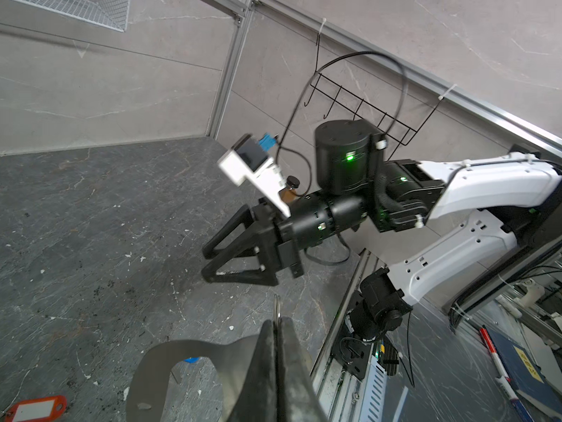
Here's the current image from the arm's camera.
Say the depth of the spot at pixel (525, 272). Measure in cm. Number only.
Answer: 59.6
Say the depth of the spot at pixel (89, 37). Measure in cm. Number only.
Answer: 48.8
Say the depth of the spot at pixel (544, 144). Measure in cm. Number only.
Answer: 51.1
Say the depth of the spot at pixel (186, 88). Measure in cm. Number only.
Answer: 75.5
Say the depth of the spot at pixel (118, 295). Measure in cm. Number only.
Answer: 38.0
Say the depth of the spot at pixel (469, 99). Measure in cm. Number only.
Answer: 54.8
